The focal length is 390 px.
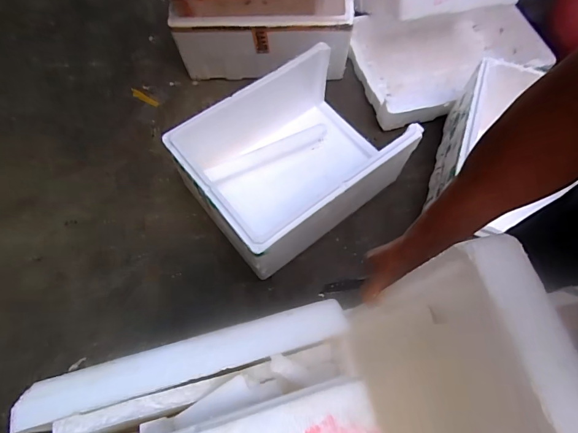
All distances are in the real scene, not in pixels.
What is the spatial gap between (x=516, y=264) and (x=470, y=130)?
0.826 m

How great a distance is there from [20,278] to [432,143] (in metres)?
1.442

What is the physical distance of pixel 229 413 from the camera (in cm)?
49.7

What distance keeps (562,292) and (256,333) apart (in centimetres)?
48.8

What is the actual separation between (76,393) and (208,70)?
1221mm

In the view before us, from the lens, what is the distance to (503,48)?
144.3 centimetres

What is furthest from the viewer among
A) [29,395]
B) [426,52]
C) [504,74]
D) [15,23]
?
[15,23]

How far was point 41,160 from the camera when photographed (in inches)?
54.37

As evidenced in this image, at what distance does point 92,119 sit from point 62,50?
0.325 metres

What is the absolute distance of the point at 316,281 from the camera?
4.232 feet

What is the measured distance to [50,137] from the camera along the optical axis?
4.582ft

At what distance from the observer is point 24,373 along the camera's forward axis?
1.095 m

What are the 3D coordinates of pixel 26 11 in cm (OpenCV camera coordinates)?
(-114.7, -89.7, 169.4)

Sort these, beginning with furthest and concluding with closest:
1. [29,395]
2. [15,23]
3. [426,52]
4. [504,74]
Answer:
[15,23] > [426,52] > [504,74] > [29,395]

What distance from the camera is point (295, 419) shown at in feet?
1.567

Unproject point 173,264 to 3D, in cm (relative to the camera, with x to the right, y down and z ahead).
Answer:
(-36.1, 14.8, 120.8)

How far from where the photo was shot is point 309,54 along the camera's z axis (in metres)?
1.153

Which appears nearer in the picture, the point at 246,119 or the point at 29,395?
the point at 29,395

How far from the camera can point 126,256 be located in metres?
1.183

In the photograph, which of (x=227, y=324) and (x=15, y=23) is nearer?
(x=227, y=324)

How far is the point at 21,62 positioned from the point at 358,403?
5.515 ft

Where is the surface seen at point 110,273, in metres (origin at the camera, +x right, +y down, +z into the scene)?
(-0.544, 0.175, 1.180)

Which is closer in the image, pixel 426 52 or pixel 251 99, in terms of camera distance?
pixel 251 99
